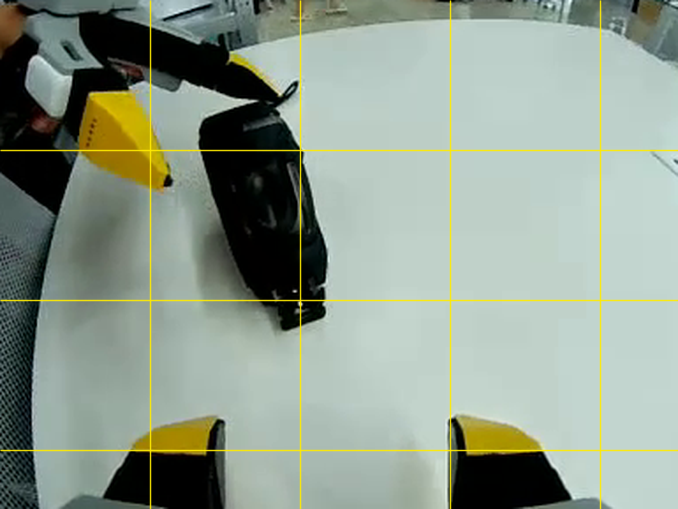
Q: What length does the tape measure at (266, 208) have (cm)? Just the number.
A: 11.1
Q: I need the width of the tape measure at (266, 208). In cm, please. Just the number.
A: 4.4
